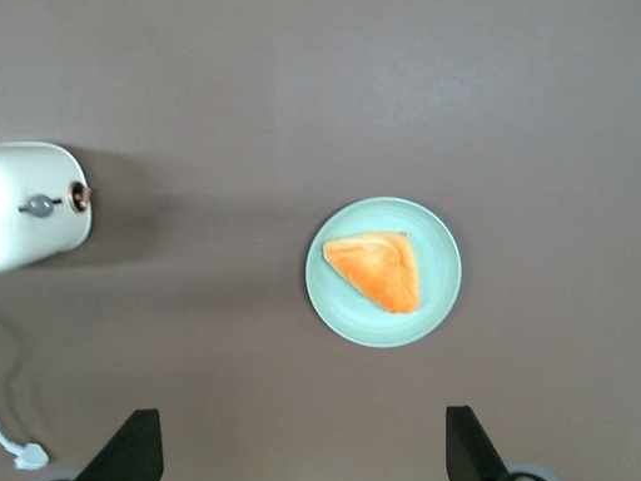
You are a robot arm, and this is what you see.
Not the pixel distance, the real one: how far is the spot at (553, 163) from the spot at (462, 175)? 12.0 cm
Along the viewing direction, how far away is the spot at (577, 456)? 69.3 cm
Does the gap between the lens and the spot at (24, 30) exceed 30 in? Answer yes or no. no
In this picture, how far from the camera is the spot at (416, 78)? 59.2 cm
